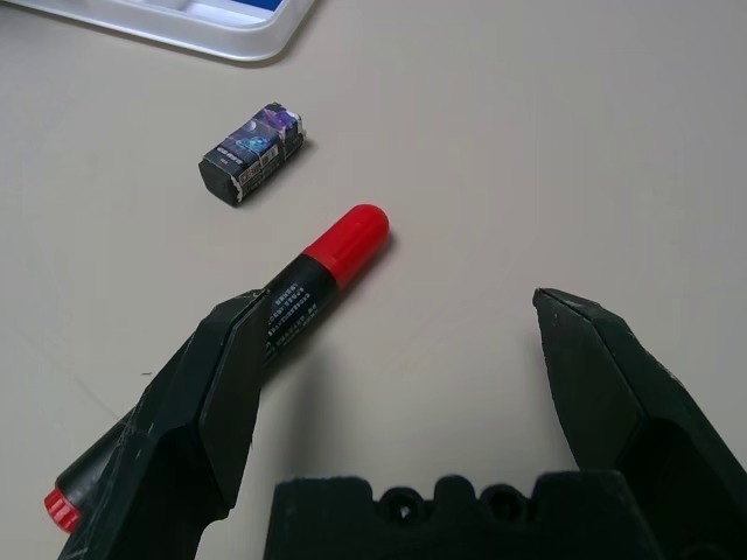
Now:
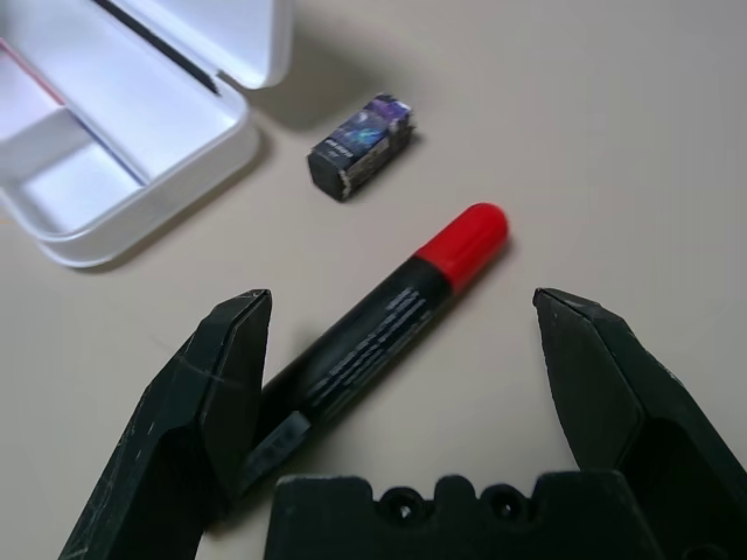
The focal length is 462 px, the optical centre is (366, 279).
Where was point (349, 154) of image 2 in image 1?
[239, 161]
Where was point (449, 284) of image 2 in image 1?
[334, 279]
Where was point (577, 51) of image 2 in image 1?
[453, 65]
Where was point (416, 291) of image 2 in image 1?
[300, 287]
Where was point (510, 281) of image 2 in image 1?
[392, 274]
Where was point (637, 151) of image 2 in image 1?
[503, 155]
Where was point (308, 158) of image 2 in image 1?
[200, 165]
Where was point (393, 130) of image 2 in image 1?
[283, 137]
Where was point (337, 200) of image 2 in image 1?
[232, 205]
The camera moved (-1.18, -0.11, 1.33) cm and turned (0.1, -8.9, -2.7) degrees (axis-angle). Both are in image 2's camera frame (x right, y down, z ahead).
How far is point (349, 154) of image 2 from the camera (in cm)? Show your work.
Match in image 1: (239, 161)
Lens distortion: small
Corrected for the turn = (239, 161) rotated by (-0.1, 8.9, 2.7) degrees = (319, 161)
Shift in x = 319 - 349 = -30 px
Pixels from centre = 319 - 366 = -47 px
Depth = (focal length * move right - pixels from centre * move ahead) / shift = (462 * (-1.18) - (-47) * 1.33) / (-30) = (-545.16 - (-62.51)) / (-30) = -482.65 / (-30) = 16.1 cm
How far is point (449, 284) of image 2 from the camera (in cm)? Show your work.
Match in image 1: (334, 279)
Lens distortion: small
Corrected for the turn = (334, 279) rotated by (-0.1, 8.9, 2.7) degrees = (406, 280)
Shift in x = 406 - 449 = -43 px
Pixels from centre = 406 - 366 = 40 px
Depth = (focal length * move right - pixels from centre * move ahead) / shift = (462 * (-1.18) - 40 * 1.33) / (-43) = (-545.16 - 53.2) / (-43) = -598.36 / (-43) = 13.9 cm
